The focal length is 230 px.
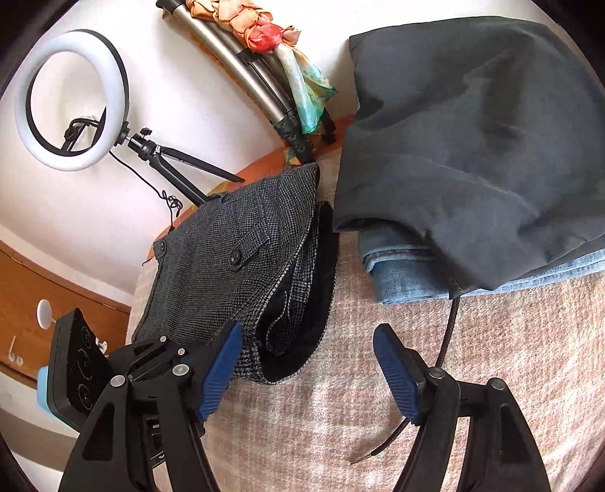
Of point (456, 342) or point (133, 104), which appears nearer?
point (456, 342)

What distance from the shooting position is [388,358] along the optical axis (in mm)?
83

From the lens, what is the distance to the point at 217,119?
0.302 metres

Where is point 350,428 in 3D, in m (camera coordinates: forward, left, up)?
(0.140, -0.033, -0.122)

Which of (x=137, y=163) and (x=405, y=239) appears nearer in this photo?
(x=405, y=239)

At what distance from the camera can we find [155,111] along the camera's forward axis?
257 millimetres

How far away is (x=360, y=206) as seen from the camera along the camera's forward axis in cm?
13.5

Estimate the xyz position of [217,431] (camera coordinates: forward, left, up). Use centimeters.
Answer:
(20.6, 10.0, -19.3)

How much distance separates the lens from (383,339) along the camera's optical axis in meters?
0.093

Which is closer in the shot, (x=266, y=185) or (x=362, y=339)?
(x=362, y=339)

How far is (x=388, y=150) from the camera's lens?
0.416 feet

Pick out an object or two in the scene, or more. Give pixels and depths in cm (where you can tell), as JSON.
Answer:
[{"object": "pants", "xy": [242, 257], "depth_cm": 23.1}, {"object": "black cord", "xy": [446, 333]}, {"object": "scarf", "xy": [298, 87], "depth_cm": 19.3}, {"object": "small tripod", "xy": [70, 100]}]

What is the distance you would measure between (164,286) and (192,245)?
0.097m

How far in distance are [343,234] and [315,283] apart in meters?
0.054

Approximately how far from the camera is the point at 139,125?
25.8 cm

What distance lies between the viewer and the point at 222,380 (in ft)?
0.258

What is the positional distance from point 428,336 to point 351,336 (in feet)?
0.192

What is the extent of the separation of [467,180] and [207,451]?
0.357 meters
